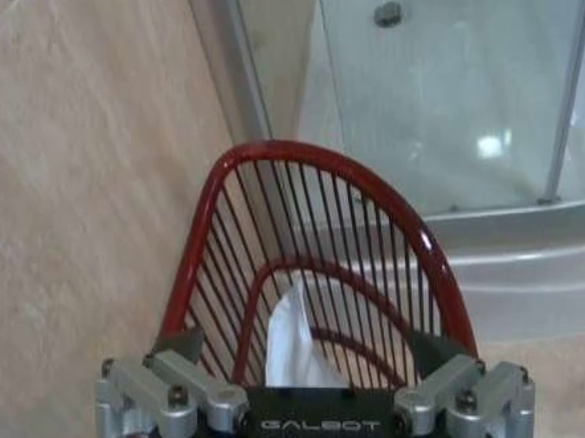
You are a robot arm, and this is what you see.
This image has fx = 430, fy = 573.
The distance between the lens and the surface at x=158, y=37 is 14.8 inches.
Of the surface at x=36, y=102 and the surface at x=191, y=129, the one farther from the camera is the surface at x=191, y=129.
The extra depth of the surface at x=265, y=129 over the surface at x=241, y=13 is 2.9 inches.
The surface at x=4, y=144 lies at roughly 9.0 inches from the camera.
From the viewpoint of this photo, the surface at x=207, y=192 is 16.9 inches away.
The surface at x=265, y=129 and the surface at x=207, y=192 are 5.5 inches apart.
